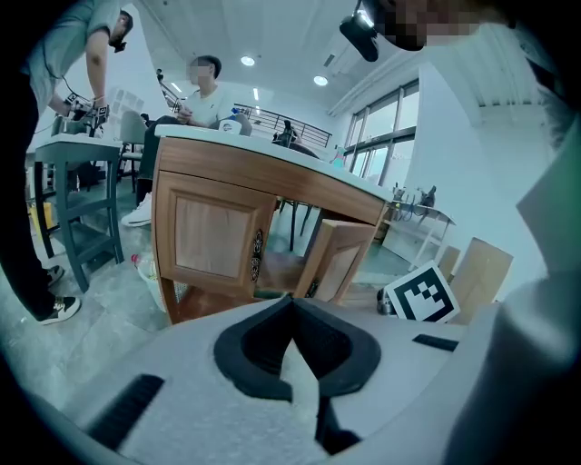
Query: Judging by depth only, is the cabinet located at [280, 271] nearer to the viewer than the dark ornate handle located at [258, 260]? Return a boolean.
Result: False
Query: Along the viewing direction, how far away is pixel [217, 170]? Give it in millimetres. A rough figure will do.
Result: About 241 mm.
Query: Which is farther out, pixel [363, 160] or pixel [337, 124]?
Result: Pixel [337, 124].
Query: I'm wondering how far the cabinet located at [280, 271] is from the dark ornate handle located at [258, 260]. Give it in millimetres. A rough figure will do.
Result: About 183 mm.
